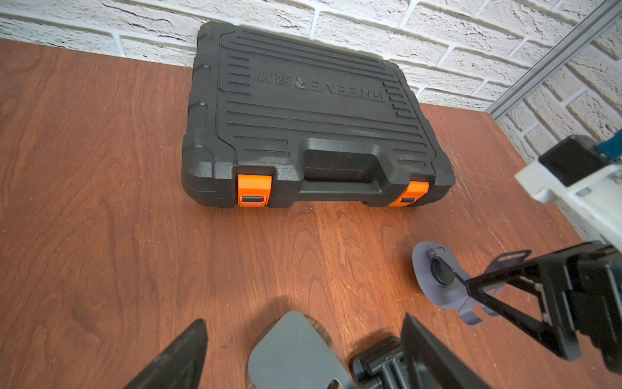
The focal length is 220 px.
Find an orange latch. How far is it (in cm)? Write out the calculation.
Pixel: (253, 187)
Edge pixels: (237, 190), (270, 191)
Size in pixels = sqrt((270 - 237)^2 + (191 - 190)^2) = 33 px
Physical size: about 3.5 cm
Distance = focal length * physical size / size in pixels = 220 * 3.5 / 33 = 23.3 cm
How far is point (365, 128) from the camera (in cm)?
31.0
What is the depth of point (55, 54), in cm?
32.5
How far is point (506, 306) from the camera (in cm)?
19.6
